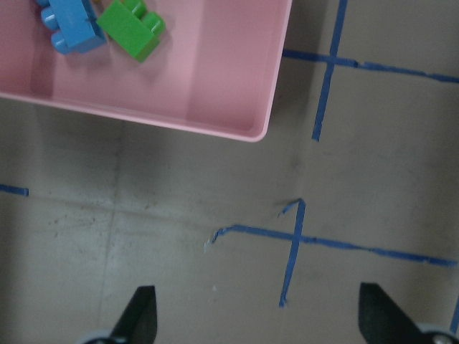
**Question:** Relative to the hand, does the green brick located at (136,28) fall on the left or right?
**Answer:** left

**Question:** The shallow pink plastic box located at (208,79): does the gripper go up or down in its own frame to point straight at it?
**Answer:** up

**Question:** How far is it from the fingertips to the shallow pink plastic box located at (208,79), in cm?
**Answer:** 32.6

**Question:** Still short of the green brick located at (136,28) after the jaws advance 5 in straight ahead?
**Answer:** Yes

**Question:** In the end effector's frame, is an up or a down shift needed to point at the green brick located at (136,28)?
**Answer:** up

